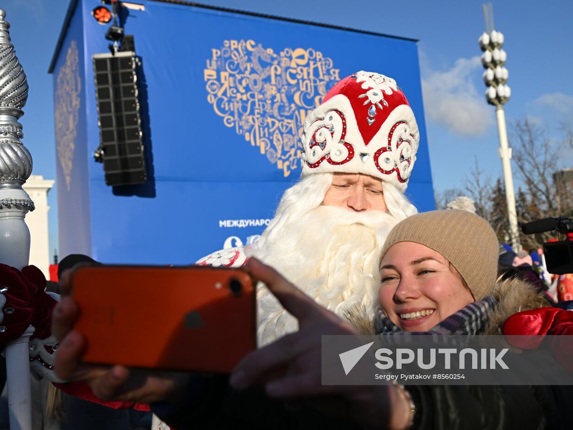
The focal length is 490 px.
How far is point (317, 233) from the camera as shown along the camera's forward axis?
2060 millimetres

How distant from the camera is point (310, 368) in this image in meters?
0.69

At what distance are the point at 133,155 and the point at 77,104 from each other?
1905 millimetres

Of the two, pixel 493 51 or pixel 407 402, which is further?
pixel 493 51

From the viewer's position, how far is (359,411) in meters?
0.72

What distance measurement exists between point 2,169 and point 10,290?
43 centimetres

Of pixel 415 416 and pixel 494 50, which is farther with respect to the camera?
pixel 494 50

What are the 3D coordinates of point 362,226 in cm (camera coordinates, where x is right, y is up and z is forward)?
(32, -5, 204)

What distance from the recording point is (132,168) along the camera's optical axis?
7644 mm

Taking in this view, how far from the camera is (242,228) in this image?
8.54 meters

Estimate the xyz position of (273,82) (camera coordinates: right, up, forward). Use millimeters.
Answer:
(-243, 2480, 9142)

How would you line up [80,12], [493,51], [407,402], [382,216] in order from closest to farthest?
[407,402]
[382,216]
[80,12]
[493,51]

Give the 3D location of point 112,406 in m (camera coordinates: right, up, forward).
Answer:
(-0.77, -0.85, 2.18)

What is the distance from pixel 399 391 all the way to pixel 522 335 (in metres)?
0.61

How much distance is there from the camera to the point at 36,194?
20878 millimetres

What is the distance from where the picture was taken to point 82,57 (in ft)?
26.4

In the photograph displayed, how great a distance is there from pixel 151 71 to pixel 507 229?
9.38 metres

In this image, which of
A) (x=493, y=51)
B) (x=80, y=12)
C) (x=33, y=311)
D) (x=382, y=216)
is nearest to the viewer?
(x=33, y=311)

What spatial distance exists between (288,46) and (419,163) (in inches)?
139

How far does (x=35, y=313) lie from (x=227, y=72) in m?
7.73

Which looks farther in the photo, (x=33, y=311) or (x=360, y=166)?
(x=360, y=166)

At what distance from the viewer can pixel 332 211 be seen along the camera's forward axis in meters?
2.12

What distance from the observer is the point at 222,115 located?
8711 mm
